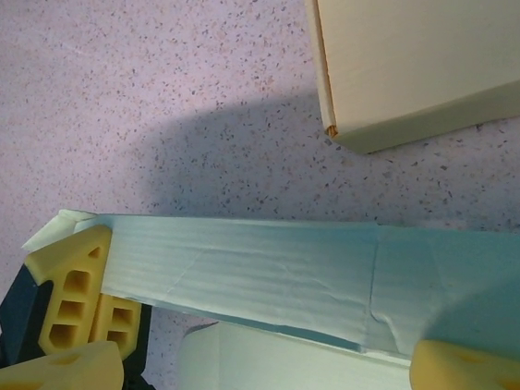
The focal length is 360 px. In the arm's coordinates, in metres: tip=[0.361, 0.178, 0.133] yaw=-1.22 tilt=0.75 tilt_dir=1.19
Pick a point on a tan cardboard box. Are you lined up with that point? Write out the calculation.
Tan cardboard box: pixel (425, 64)
Going straight down, the gripper lands at: (300, 340)
Error right in the picture ≈ 0.025 m
Error up in the picture ≈ 0.098 m
Picture right, in the arm's axes = (cos(yaw), sin(yaw)) = (cos(-1.22), sin(-1.22)) = (0.344, -0.939)
Picture up, in the arm's axes = (-sin(yaw), cos(yaw)) = (0.939, 0.344)
Move = error right × picture right + error up × picture up = 0.025 × (0.344, -0.939) + 0.098 × (0.939, 0.344) = (0.101, 0.010) m
Target = tip + move = (0.361, 0.178) + (0.101, 0.010) = (0.462, 0.188) m
Distance to move = √(0.101² + 0.010²) = 0.101 m
Lined up (within 0.02 m)? 0.101 ≥ 0.02, so no
